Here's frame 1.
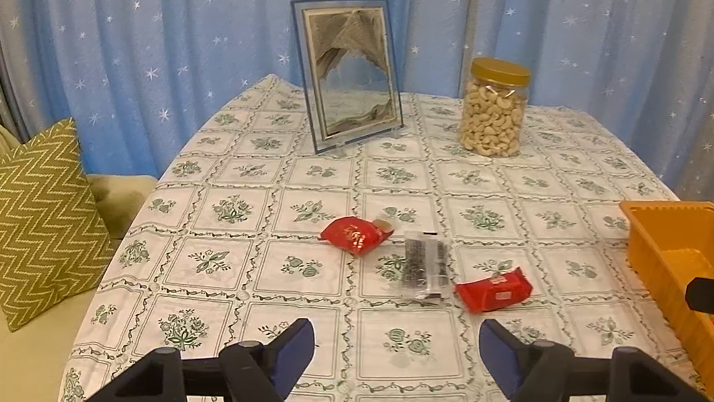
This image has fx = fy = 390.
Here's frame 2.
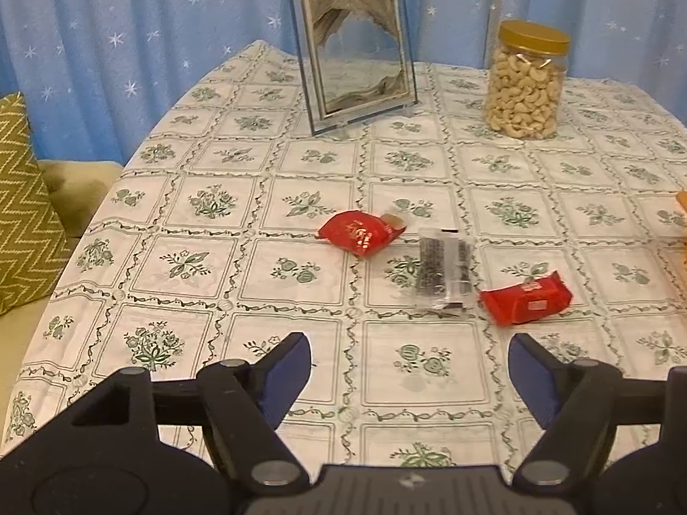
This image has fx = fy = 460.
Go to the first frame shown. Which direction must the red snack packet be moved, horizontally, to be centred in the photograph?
Left
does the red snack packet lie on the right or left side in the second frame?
Right
